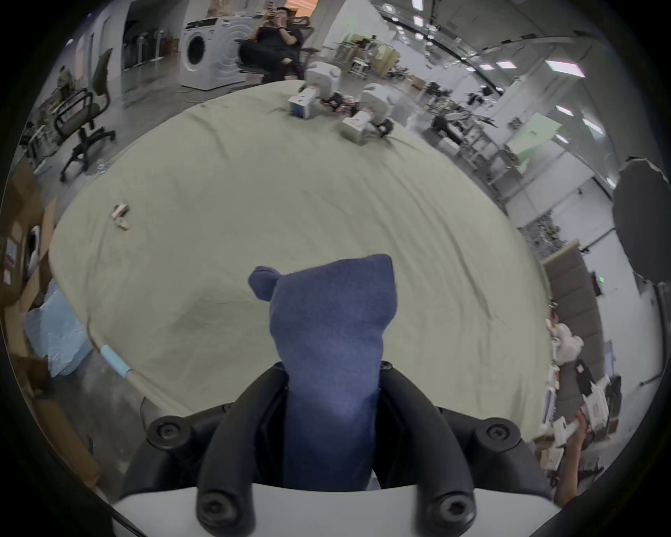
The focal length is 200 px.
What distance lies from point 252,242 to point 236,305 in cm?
9.0

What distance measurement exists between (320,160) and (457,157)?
360.7cm

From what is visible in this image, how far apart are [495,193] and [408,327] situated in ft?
13.53

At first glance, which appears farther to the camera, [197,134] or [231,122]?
[231,122]

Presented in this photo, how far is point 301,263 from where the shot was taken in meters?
0.26

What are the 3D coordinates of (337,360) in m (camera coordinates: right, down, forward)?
(0.001, 0.039, 0.079)

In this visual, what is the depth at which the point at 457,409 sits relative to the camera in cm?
24.5

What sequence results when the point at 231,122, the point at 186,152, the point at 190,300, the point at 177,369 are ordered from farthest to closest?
1. the point at 231,122
2. the point at 186,152
3. the point at 190,300
4. the point at 177,369

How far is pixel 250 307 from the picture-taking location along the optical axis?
0.21 meters

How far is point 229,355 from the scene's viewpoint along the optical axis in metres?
0.17

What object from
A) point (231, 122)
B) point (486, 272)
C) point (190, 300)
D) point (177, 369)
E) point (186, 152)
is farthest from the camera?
point (486, 272)

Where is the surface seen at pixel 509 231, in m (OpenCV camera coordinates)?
(0.879, -0.192, 0.742)

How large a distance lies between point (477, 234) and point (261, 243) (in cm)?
62.2

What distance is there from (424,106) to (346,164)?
19.219 feet

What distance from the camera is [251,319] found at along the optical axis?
7.89 inches

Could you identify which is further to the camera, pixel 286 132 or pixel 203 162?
pixel 286 132

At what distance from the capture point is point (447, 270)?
1.228ft

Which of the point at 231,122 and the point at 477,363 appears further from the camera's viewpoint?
the point at 231,122

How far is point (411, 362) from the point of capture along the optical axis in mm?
257

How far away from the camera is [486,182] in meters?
2.87

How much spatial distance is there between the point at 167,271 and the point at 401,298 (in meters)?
0.33

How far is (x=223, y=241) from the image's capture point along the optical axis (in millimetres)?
228

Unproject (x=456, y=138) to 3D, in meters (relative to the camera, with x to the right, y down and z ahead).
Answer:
(2.195, -2.388, 2.659)
